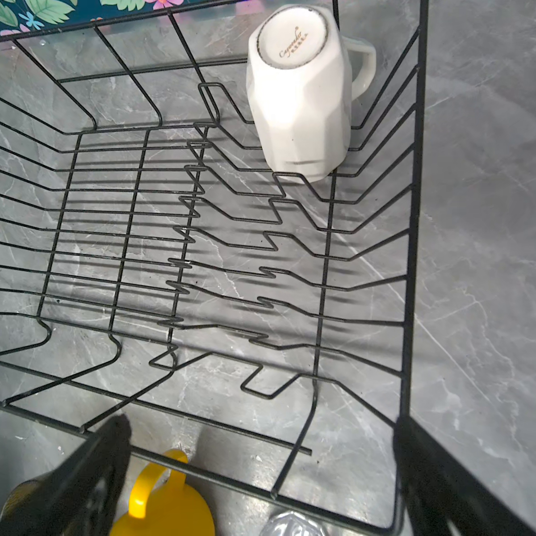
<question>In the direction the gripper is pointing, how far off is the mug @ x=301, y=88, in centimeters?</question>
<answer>About 15.0cm, forward only.</answer>
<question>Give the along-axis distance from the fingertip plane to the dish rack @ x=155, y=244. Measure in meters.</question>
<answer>0.266m from the fingertips.</answer>
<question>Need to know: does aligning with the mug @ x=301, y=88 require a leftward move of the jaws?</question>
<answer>no</answer>
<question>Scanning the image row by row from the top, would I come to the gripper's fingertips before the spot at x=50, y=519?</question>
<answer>Yes.</answer>
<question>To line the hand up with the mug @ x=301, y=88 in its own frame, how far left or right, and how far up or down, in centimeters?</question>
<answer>You'd move 3.0cm right and 9.2cm up.</answer>
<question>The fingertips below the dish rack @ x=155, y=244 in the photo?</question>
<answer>Yes.</answer>
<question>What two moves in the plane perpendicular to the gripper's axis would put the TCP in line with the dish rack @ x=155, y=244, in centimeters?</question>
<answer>You'd move 11.7cm left and 5.9cm down.</answer>
